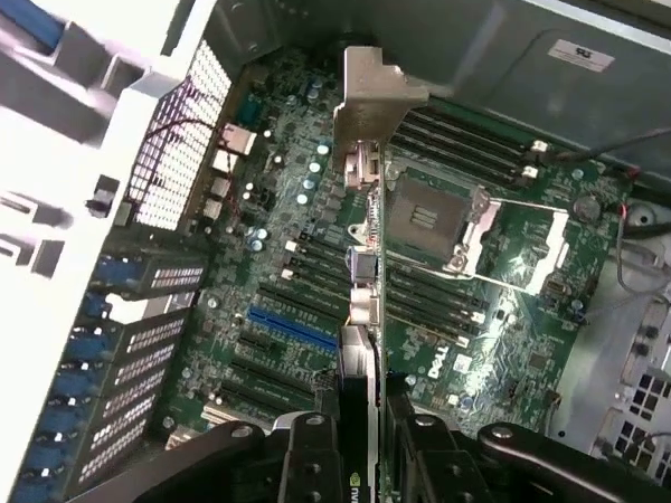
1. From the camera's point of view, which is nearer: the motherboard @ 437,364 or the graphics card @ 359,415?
graphics card
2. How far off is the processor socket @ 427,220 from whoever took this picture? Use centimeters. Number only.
34.0
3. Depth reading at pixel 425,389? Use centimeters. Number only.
33.6
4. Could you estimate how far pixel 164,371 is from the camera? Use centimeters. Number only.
33.2
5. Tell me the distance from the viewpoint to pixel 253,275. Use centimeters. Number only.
34.4
